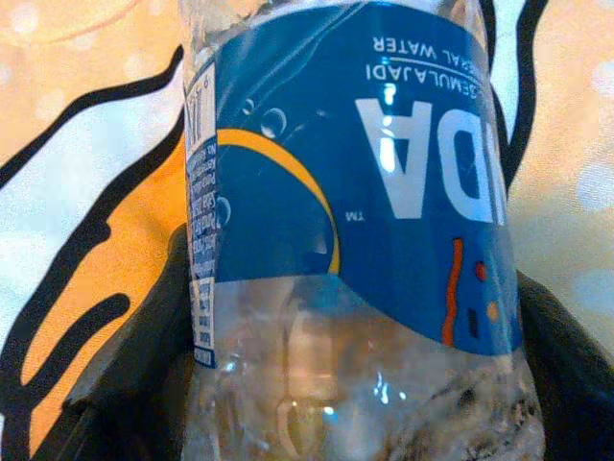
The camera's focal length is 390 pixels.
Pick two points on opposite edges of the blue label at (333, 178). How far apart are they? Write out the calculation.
Physical size ≈ 5.1 cm
Edge pixels: (214, 179), (500, 178)
Apparent size = sqrt((500 - 214)^2 + (179 - 178)^2) = 286 px
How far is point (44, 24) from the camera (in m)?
0.14
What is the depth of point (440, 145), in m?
0.06
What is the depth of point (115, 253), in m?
0.10
